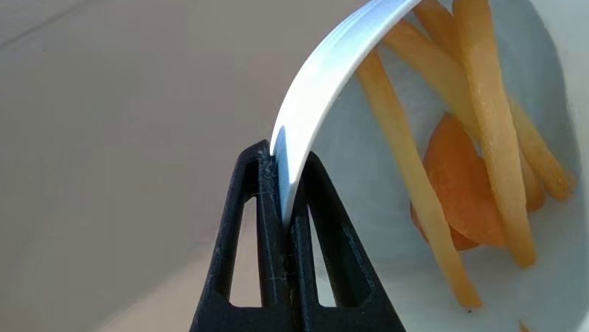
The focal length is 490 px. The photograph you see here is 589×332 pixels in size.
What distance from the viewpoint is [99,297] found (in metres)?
0.319

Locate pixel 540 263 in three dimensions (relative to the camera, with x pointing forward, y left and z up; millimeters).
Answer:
(203, -97, -39)

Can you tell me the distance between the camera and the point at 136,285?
32.3 cm

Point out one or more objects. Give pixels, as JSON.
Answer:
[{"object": "scraps", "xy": [491, 132]}]

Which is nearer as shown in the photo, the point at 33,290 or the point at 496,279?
the point at 496,279

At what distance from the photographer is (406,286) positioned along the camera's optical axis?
19.9 centimetres

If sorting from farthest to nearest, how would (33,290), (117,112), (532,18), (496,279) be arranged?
(117,112)
(33,290)
(496,279)
(532,18)

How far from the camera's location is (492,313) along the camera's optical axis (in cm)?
19.5

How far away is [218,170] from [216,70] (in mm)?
82

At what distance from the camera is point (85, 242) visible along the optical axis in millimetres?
330

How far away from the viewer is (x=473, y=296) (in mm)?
195

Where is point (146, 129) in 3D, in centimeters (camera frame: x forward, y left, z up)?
(36.0, 11.3, 2.8)

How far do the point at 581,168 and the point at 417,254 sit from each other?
0.229 feet

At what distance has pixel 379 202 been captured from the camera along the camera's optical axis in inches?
7.53

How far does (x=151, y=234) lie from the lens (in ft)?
1.099

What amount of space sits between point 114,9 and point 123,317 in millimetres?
249

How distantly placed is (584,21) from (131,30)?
32.0cm

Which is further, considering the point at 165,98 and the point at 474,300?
the point at 165,98
